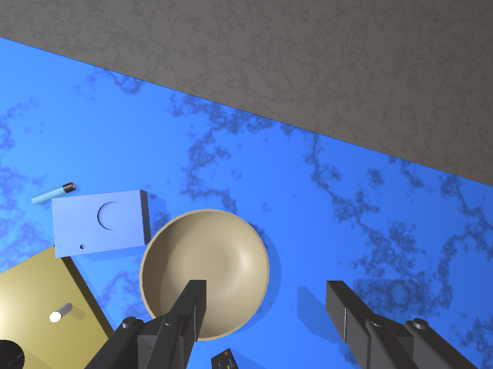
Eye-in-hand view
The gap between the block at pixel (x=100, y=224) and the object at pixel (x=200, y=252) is 4 millimeters.
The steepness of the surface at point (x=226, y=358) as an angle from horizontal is 90 deg.
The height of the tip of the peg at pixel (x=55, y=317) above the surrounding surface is 26 millimeters.
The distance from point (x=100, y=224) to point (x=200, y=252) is 121 millimeters.
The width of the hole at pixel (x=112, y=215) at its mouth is 31 millimeters.
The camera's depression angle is 78 deg.
